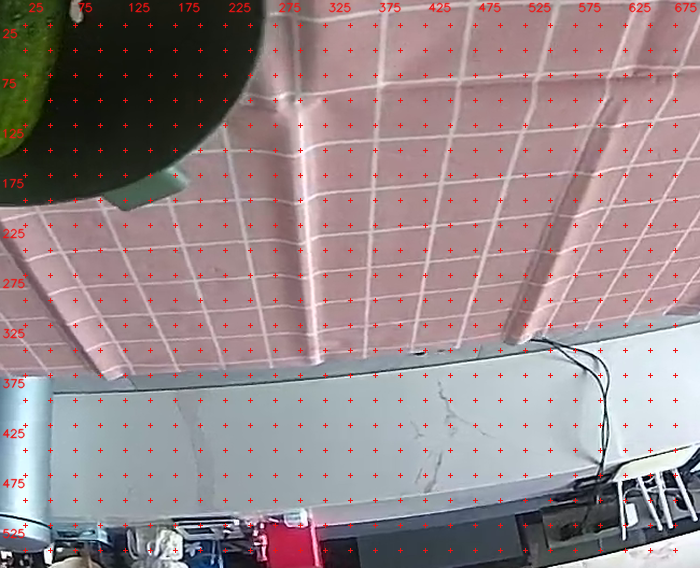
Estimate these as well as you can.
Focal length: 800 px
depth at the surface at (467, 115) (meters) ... 0.396
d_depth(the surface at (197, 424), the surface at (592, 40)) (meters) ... 1.453
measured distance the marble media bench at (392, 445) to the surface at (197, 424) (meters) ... 0.437
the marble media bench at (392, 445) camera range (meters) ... 1.784
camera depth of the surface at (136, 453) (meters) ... 1.777
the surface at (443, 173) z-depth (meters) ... 0.442
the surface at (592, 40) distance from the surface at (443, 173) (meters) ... 0.120
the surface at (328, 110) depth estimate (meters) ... 0.382
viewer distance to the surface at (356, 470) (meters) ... 1.762
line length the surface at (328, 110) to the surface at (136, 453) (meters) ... 1.550
